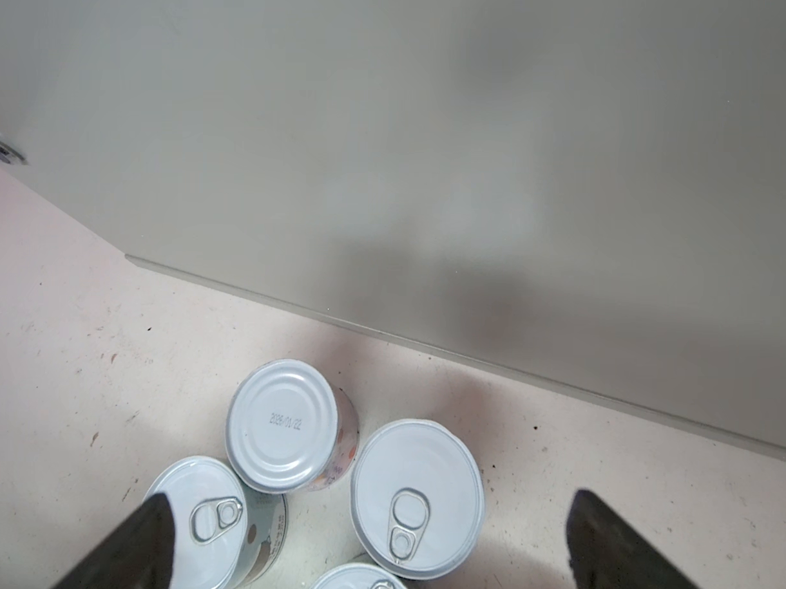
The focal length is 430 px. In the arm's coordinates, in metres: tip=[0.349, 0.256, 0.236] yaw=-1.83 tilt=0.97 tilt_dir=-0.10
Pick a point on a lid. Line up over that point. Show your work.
Lid: pixel (416, 486)
Spot straight below the gripper: (423, 512)
Error right in the picture ≈ -0.004 m
Error up in the picture ≈ 0.011 m
Picture right, in the arm's axes = (cos(yaw), sin(yaw)) = (cos(-1.83), sin(-1.83)) = (-0.256, -0.967)
Picture up, in the arm's axes = (-sin(yaw), cos(yaw)) = (0.967, -0.256)
Move = error right × picture right + error up × picture up = -0.004 × (-0.256, -0.967) + 0.011 × (0.967, -0.256) = (0.012, 0.001) m
Goal = tip + move = (0.349, 0.256) + (0.012, 0.001) = (0.361, 0.257) m
Length of the move = √(0.012² + 0.001²) = 0.012 m
Already lined up (within 0.02 m)? 0.012 < 0.02, so yes
